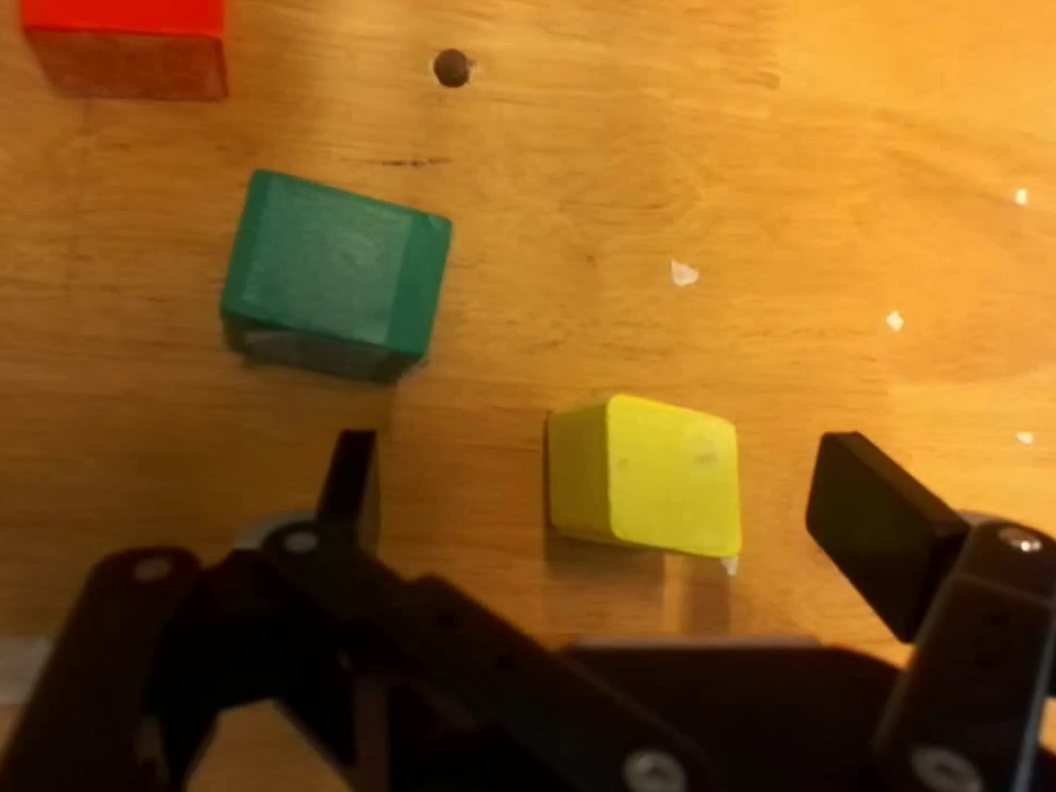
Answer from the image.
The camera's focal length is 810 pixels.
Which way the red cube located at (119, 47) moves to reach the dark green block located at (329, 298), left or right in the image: right.
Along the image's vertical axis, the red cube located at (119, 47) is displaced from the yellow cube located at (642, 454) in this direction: up.
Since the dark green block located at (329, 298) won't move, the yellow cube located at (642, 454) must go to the left in the image to meet it.
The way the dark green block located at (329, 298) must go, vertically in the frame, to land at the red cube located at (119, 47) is up.
